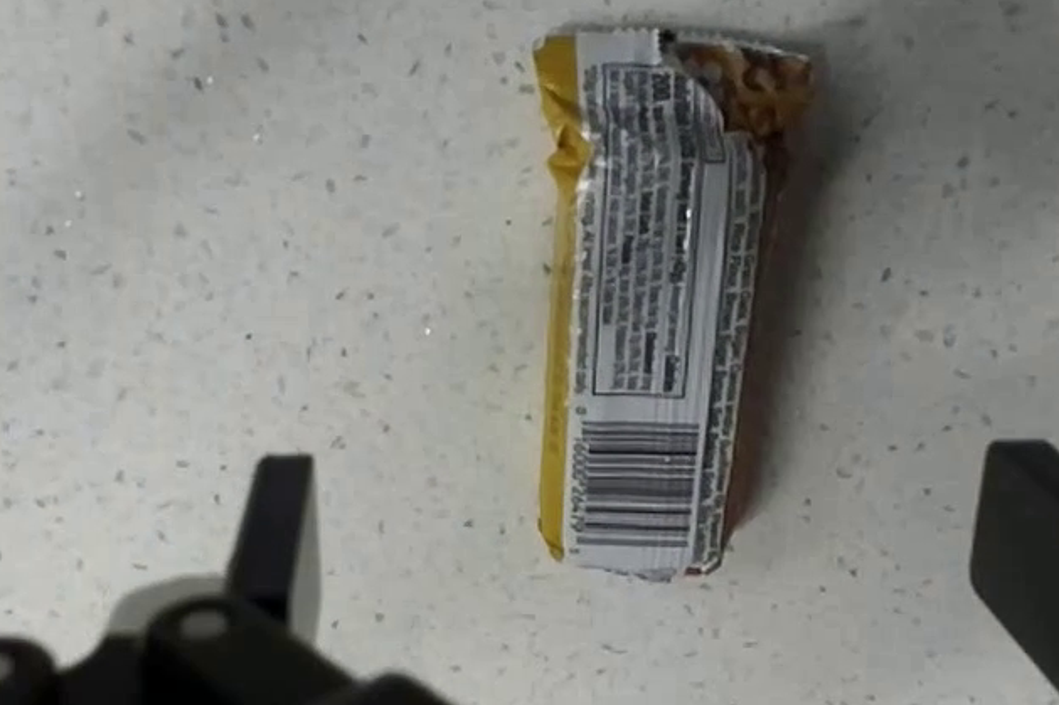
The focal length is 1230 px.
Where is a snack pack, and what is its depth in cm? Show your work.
Location: (649, 322)
Edge pixels: (670, 31), (670, 579)
Size in the image = 579 - 31 = 548 px
Physical size ≈ 12.0 cm
Depth = focal length × physical size / size in the image = 1230 × 12.0 / 548 = 26.9 cm
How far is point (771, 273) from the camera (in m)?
0.273
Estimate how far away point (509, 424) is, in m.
0.290
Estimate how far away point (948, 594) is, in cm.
30.9
